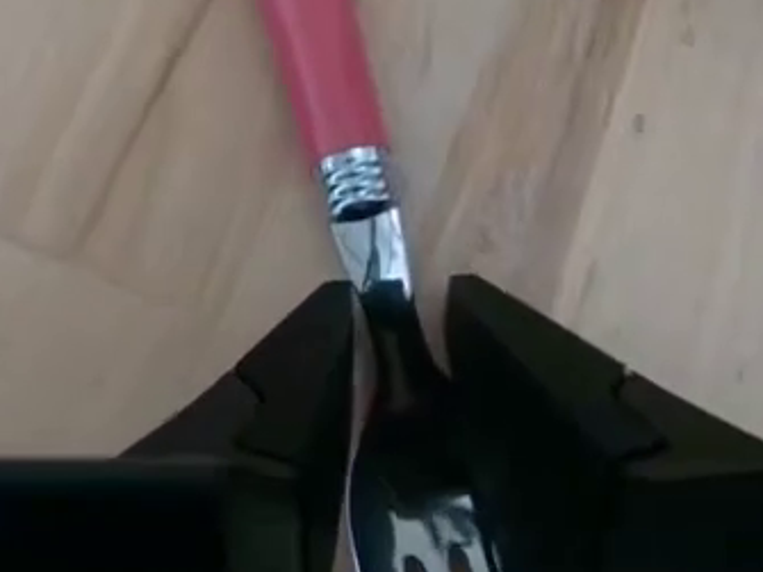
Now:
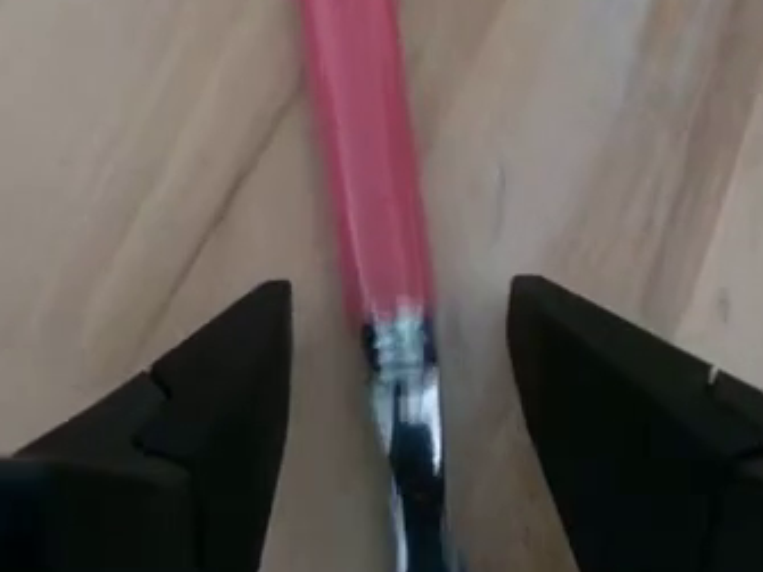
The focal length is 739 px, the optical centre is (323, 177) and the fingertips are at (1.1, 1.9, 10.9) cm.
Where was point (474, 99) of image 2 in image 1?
out of view
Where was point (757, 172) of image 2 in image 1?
out of view
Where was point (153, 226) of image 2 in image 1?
[102, 96]
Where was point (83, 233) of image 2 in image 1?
[32, 113]
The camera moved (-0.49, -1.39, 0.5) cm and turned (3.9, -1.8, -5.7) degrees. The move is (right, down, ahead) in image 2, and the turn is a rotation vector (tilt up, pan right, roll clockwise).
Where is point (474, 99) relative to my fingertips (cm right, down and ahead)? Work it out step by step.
Same point in image 1: out of view, so can't triangulate
Estimated depth ≈ 11.7 cm
Right of the camera = (x − centre x) × depth / focal length = (474 − 323) × 11.7 / 739 = 2.4 cm
Down from the camera = (y − centre y) × depth / focal length = (99 − 177) × 11.7 / 739 = -1.2 cm
Offset = (right, down, depth) − fingertips = (2.4, -1.2, 11.7) − (1.1, 1.9, 10.9) = (1.3, -3.1, 0.8) cm
Between the fingers? no
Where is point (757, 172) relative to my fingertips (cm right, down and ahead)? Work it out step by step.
Same point in image 1: out of view, so can't triangulate
Estimated depth ≈ 11.1 cm
Right of the camera = (x − centre x) × depth / focal length = (757 − 323) × 11.1 / 739 = 6.5 cm
Down from the camera = (y − centre y) × depth / focal length = (172 − 177) × 11.1 / 739 = -0.1 cm
Offset = (right, down, depth) − fingertips = (6.5, -0.1, 11.1) − (1.1, 1.9, 10.9) = (5.4, -2.0, 0.2) cm
Between the fingers? no
